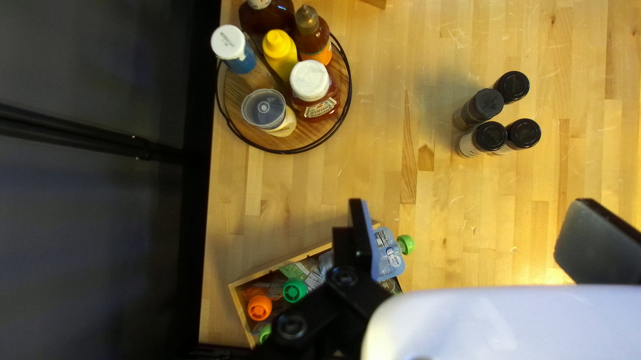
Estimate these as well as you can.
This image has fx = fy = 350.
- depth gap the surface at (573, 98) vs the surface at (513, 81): 9.4 cm.
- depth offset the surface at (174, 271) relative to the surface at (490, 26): 21.8 cm.
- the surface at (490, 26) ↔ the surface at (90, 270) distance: 81.1 cm.
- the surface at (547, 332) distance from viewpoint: 7.0 cm.
